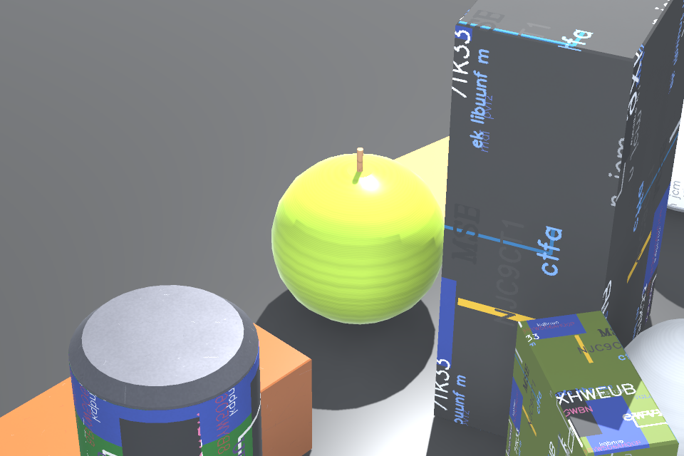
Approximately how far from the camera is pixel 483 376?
570 millimetres

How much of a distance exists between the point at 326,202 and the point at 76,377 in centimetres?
21.0

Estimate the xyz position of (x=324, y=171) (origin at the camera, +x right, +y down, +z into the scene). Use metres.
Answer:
(-0.007, -0.023, 0.617)

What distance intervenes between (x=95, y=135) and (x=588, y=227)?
0.330 meters

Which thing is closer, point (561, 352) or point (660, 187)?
point (561, 352)

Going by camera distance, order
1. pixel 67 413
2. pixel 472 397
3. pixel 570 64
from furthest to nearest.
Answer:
pixel 472 397, pixel 67 413, pixel 570 64

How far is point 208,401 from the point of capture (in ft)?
1.327

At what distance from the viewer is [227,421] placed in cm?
41.3

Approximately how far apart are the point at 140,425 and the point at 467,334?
0.616 ft

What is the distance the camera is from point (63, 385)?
537mm

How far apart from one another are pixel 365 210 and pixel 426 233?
2.8 centimetres

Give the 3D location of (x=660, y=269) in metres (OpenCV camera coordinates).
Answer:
(0.143, 0.019, 0.674)

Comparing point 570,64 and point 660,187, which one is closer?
point 570,64

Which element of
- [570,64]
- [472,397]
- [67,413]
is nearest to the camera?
[570,64]

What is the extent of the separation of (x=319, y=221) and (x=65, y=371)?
0.121m

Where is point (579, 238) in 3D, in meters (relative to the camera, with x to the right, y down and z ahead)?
(0.082, 0.004, 0.518)

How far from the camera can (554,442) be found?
47.7cm

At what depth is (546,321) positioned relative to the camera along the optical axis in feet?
1.639

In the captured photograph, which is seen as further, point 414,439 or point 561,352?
point 414,439

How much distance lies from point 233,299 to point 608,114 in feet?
0.732

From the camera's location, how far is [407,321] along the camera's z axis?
25.26 inches

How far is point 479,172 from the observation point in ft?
1.711

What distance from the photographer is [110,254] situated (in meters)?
0.681
